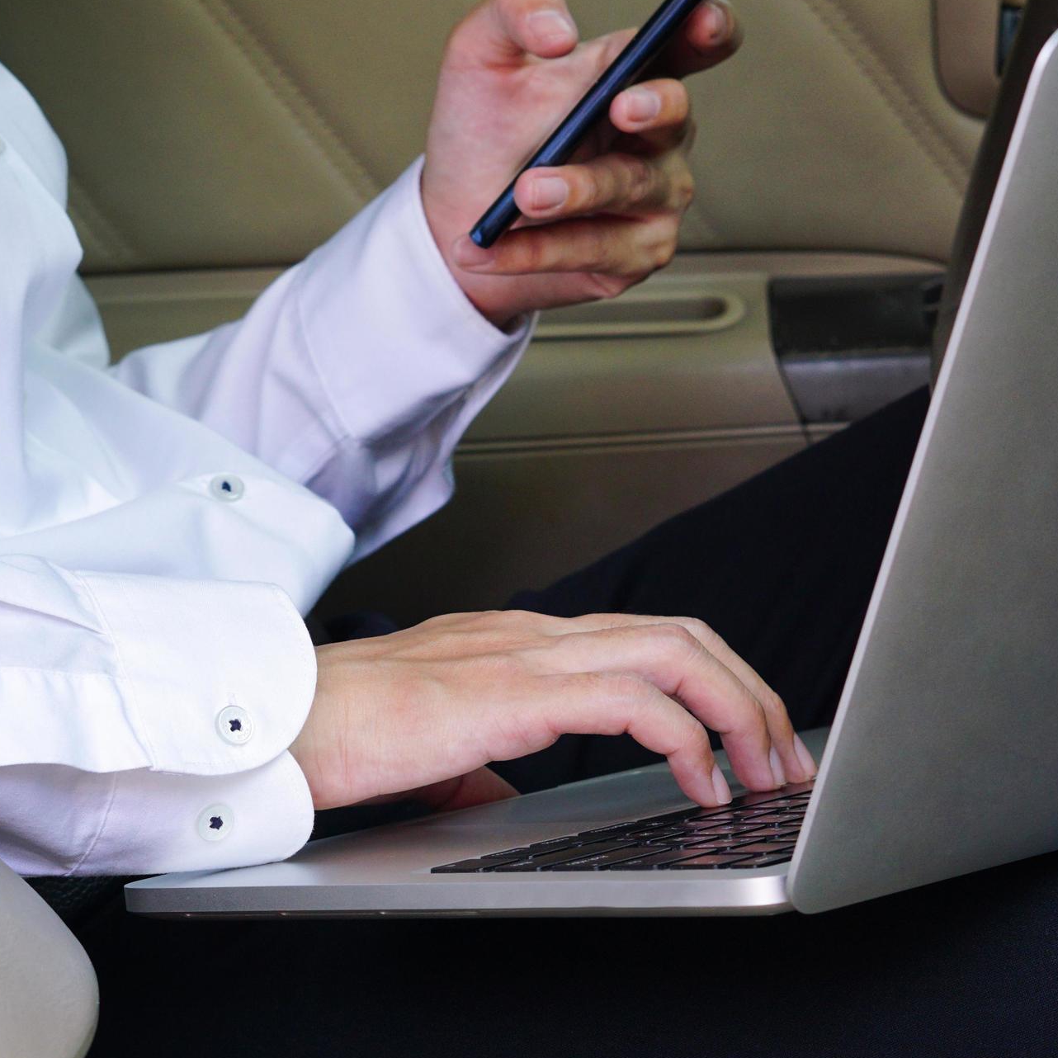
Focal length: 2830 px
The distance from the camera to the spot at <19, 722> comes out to 71.6 cm.
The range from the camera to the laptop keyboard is 73.3 cm.
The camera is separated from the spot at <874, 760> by 64.1 cm.
